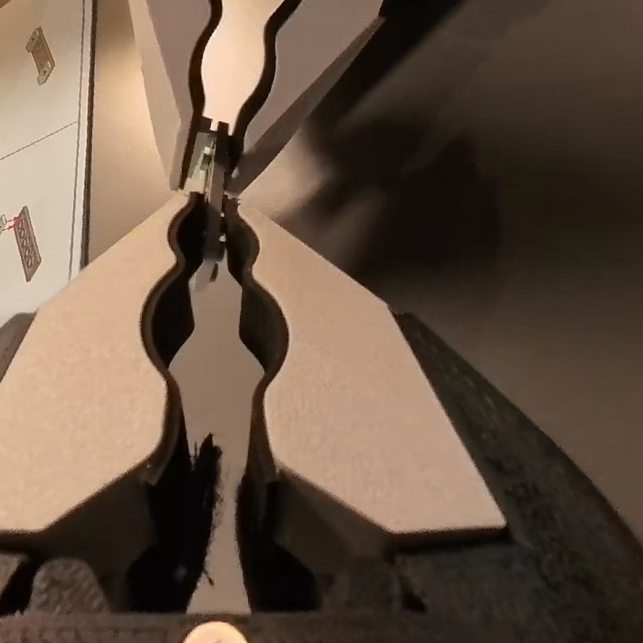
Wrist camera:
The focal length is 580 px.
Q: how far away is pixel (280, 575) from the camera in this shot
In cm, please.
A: Close to 15 centimetres.
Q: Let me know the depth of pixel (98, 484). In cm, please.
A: Approximately 7 centimetres.
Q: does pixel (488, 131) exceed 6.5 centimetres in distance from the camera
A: yes
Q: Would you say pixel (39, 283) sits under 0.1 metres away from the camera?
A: no
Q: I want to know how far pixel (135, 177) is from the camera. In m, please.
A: 0.20 metres, roughly.
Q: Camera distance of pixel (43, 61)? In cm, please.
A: Looks like 24 centimetres.
